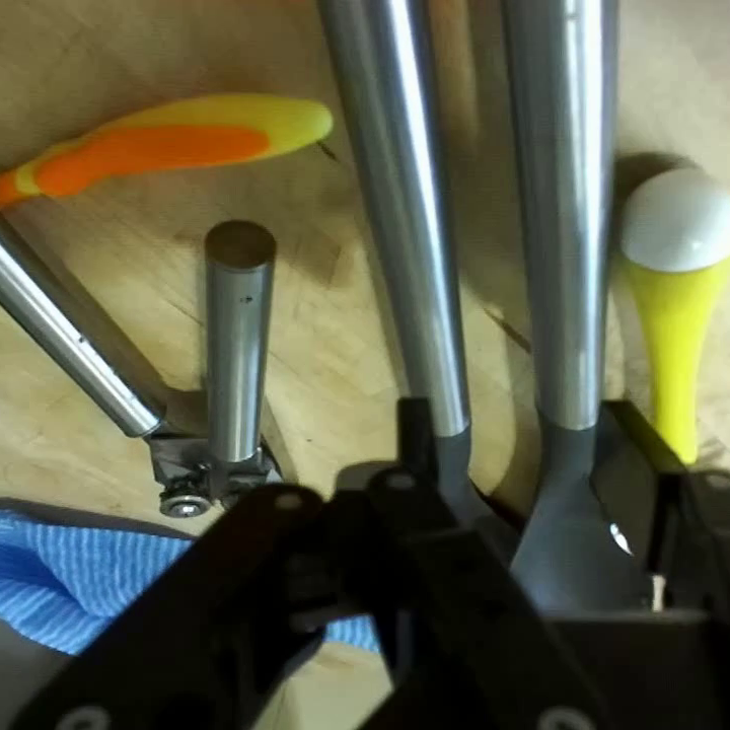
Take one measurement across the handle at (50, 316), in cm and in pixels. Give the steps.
Real size: about 1.8 cm
Opposite edges: (31, 336), (71, 297)
Apparent size = sqrt((71 - 31)^2 + (336 - 297)^2) = 56 px
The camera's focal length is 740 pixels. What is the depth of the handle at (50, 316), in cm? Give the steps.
Depth = focal length * real size / apparent size = 740 * 1.8 / 56 = 23.8 cm
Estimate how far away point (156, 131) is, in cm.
18.2
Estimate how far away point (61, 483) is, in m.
0.397
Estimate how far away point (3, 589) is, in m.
0.434
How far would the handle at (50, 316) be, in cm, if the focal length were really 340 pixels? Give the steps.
Depth = focal length * real size / apparent size = 340 * 1.8 / 56 = 10.9 cm
